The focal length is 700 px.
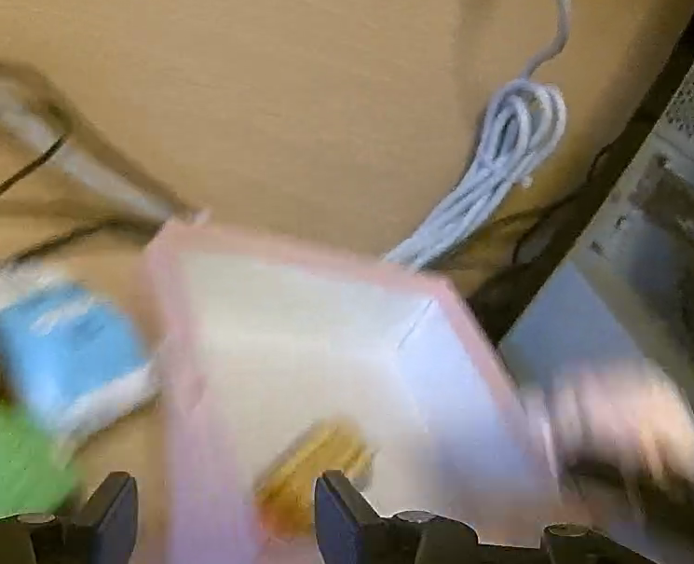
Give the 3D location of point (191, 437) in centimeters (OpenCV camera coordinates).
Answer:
(-5.7, 5.8, 25.3)

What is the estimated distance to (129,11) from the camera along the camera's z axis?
337 mm

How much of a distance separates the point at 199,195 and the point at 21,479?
0.773 ft

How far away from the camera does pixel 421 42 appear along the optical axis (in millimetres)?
409

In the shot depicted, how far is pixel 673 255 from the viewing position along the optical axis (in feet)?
1.240

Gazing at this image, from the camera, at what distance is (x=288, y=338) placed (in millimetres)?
419

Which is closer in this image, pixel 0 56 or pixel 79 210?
pixel 0 56

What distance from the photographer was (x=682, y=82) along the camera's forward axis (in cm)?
37.2

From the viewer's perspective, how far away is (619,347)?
391mm

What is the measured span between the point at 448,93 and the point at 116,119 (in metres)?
0.206

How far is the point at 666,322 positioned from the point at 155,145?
12.18 inches

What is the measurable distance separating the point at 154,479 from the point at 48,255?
0.522 feet

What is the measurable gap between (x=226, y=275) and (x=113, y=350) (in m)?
0.102

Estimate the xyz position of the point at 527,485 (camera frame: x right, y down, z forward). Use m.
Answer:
(0.098, 0.105, 0.355)

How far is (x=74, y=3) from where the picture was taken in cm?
32.3

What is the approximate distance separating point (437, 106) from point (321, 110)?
0.256ft

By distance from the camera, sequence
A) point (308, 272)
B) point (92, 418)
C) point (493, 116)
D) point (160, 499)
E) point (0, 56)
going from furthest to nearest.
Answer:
point (493, 116)
point (308, 272)
point (0, 56)
point (160, 499)
point (92, 418)

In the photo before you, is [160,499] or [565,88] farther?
[565,88]

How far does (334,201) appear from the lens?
461 millimetres

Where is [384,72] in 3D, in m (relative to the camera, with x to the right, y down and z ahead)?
(0.025, -0.126, 0.413)

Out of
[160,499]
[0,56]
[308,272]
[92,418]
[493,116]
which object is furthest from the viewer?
[493,116]

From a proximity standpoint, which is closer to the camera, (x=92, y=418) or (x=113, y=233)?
(x=92, y=418)

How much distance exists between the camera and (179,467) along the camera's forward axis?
0.260 m
